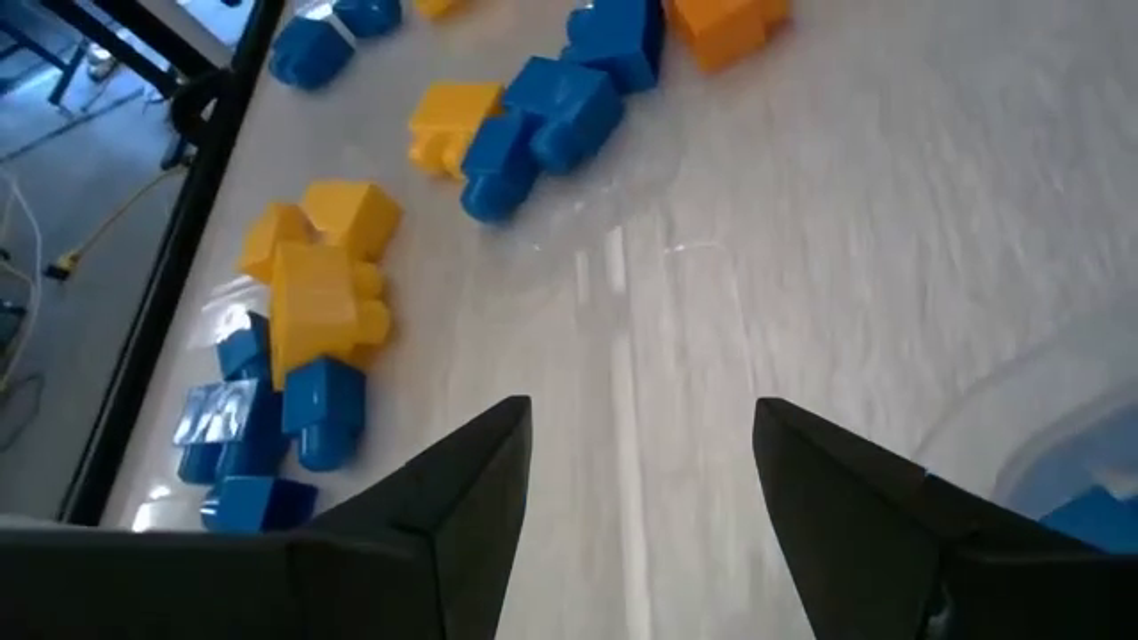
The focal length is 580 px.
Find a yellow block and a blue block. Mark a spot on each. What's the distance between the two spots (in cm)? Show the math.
Yellow block: pixel (459, 104), depth ≈ 36.3 cm
Blue block: pixel (598, 52), depth ≈ 33.1 cm
Offset in the image plane ≈ 8.8 cm
Depth offset = 36.3 − 33.1 = 3.2 cm
Total distance = √(offset in the image plane² + depth offset²) = √(8.8² + 3.2²) = 9.4 cm
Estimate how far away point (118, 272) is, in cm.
235.3
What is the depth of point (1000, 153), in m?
0.246
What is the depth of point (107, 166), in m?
2.816
